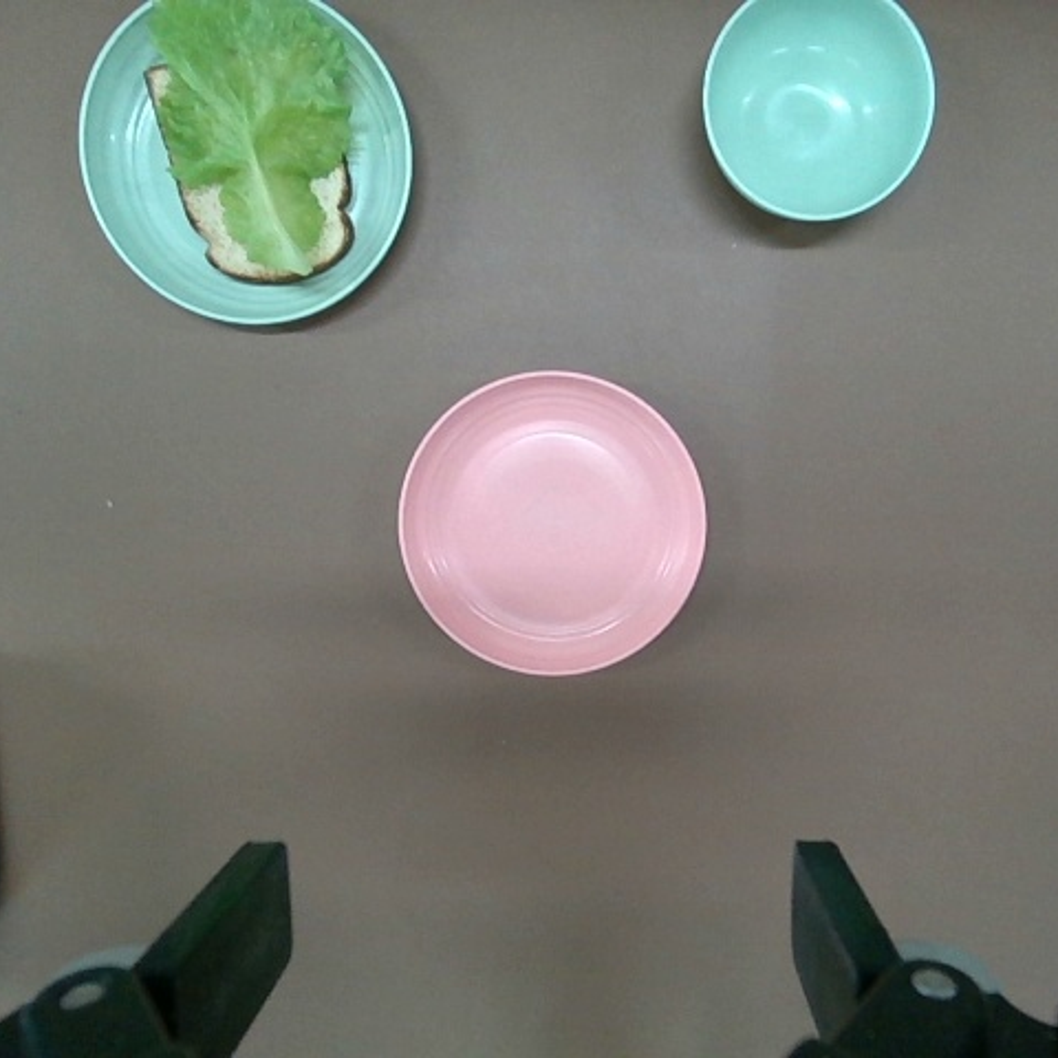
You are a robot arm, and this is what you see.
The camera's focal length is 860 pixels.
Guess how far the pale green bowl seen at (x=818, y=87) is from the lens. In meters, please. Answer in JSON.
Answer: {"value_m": 0.52}
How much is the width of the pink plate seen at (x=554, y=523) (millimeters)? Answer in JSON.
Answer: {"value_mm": 197}
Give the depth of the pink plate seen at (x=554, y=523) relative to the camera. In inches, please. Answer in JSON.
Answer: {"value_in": 23}
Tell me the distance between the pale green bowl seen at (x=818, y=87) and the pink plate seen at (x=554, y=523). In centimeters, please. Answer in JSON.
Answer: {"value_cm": 32}
